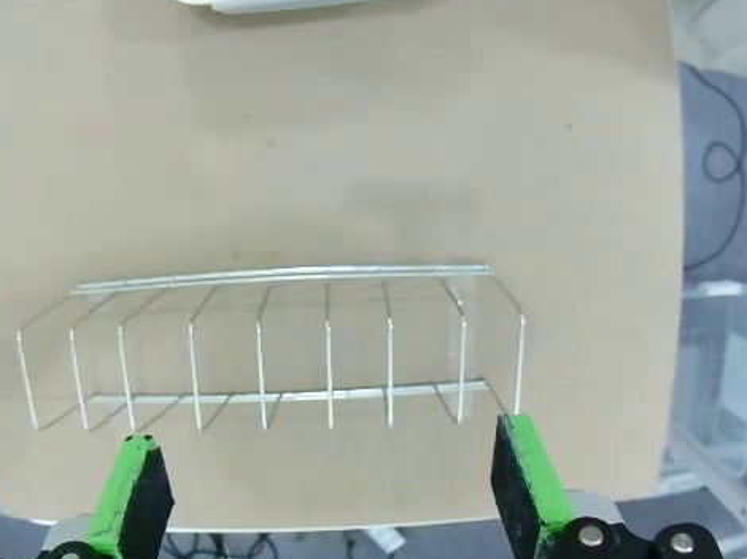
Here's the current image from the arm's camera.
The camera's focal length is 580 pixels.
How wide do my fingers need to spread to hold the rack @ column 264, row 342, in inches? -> Roughly 4.4 inches.
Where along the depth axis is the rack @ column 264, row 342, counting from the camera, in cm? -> Roughly 41.1 centimetres.
